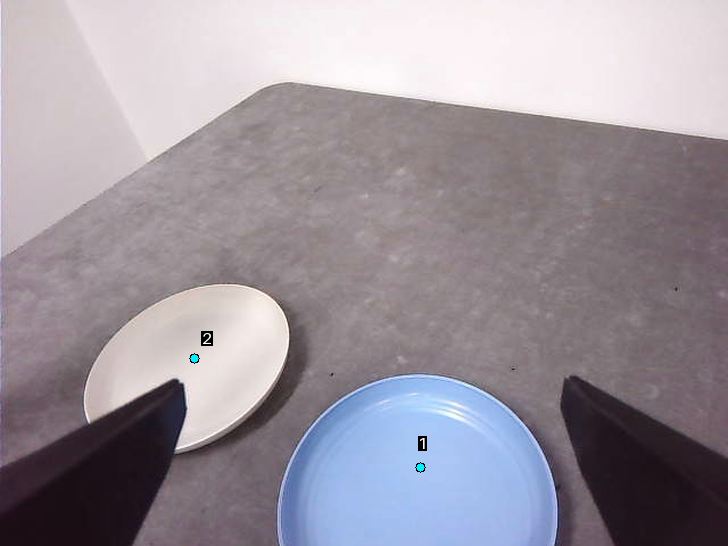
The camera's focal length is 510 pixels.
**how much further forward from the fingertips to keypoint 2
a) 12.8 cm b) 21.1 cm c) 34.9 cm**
c

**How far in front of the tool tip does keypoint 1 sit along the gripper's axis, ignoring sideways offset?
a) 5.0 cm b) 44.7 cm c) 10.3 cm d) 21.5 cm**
d

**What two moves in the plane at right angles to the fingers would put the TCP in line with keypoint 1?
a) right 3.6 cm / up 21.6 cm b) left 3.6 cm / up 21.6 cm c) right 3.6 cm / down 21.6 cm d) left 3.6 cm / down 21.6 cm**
c

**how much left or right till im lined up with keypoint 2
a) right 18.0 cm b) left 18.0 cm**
b

